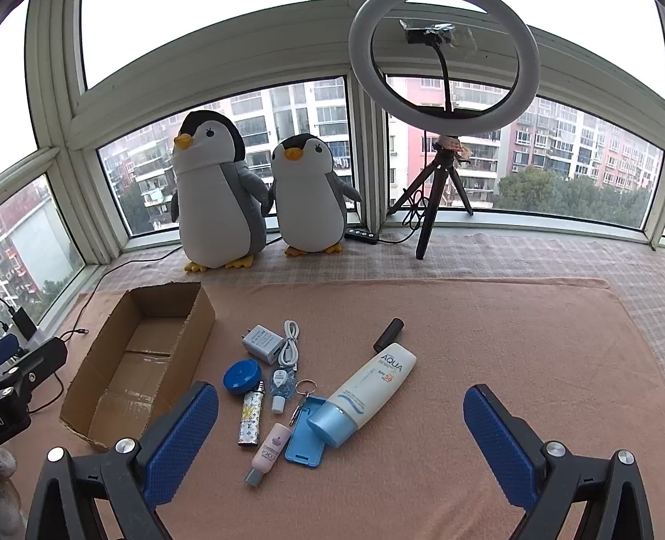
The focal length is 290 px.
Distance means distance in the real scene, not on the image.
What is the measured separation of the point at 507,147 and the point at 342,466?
2.106 feet

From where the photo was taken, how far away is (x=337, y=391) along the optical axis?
0.28 meters

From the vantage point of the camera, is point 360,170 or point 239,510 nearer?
point 239,510

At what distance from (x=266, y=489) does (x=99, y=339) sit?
12.91 inches

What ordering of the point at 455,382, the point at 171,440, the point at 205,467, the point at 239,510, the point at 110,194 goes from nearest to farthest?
the point at 171,440 → the point at 239,510 → the point at 205,467 → the point at 455,382 → the point at 110,194

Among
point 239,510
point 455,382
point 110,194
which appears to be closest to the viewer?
point 239,510

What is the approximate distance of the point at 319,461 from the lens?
9.47 inches

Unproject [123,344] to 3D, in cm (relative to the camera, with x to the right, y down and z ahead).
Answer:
(-34.3, 11.2, 37.6)

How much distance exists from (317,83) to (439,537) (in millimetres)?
669

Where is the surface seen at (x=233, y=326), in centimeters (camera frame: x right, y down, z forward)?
(-14.6, 8.1, 40.9)

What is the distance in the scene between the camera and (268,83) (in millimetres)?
444

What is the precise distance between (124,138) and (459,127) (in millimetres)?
718

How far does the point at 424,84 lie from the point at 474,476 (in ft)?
1.91

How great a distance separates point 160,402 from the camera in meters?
0.25

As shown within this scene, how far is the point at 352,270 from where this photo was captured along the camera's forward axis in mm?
492

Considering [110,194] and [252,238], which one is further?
[110,194]

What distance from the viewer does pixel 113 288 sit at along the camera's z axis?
1.790ft

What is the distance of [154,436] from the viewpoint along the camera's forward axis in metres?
0.07

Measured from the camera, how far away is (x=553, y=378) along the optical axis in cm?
27.3

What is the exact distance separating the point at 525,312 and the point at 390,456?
11.53 inches

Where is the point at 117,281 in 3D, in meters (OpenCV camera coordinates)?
(-0.518, 0.013, 0.567)

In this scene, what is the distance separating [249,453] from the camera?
0.25 metres

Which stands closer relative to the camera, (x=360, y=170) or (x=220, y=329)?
(x=220, y=329)
